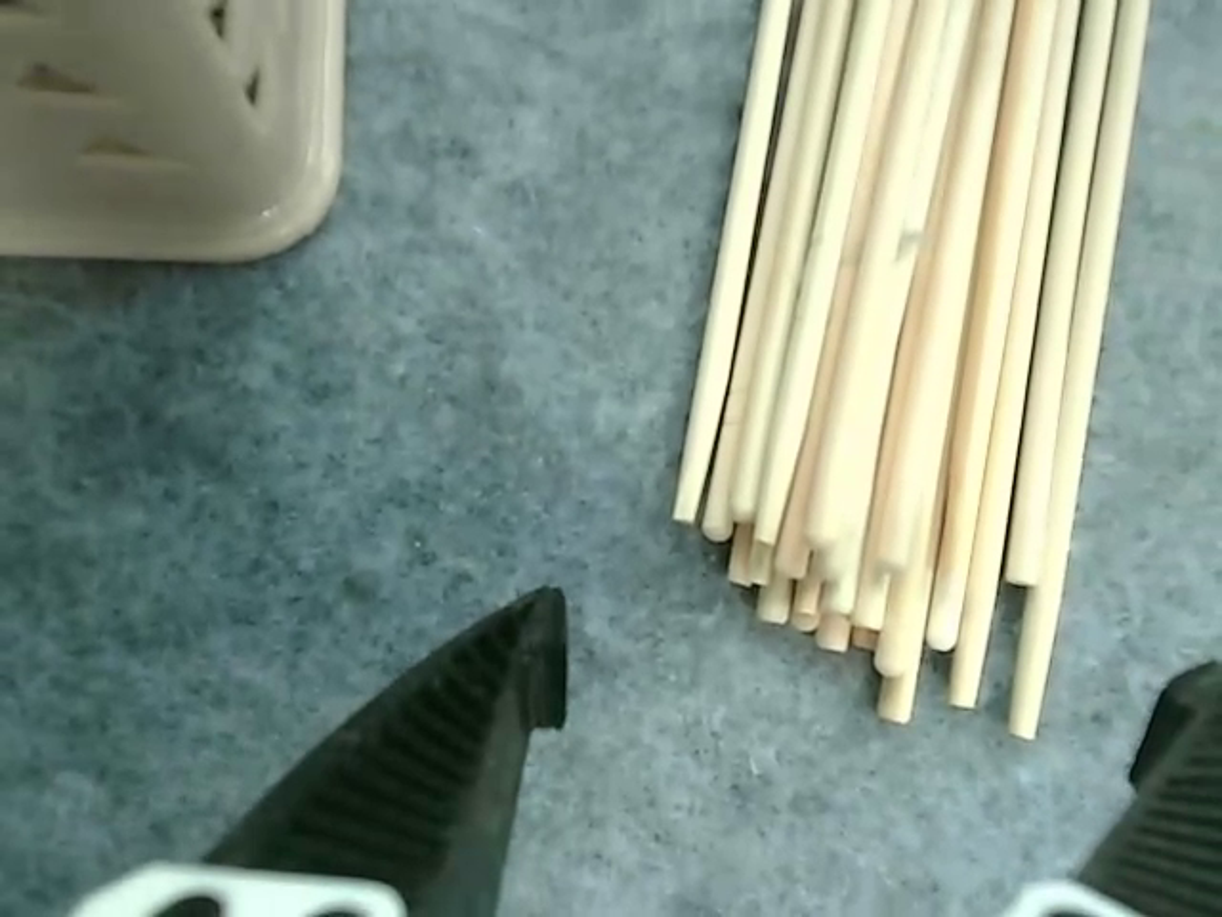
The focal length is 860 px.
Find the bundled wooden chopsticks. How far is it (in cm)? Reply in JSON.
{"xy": [898, 287], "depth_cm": 14.7}
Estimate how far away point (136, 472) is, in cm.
14.1
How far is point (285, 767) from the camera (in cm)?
13.8
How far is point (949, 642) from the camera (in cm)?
15.0
